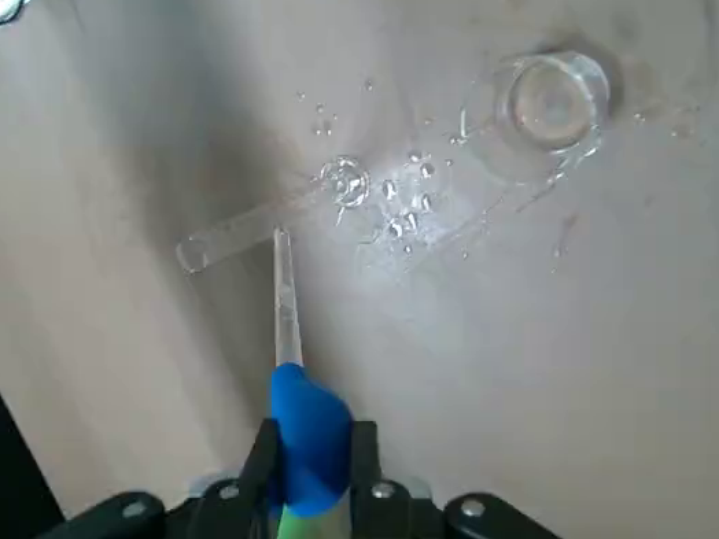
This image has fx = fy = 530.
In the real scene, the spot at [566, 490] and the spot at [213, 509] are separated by 609 millimeters, point to point.
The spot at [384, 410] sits 703 millimeters from the camera.
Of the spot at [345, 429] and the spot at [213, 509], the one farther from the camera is the spot at [345, 429].
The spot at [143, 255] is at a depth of 830 millimeters.
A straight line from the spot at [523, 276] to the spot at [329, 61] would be 299 millimeters long.
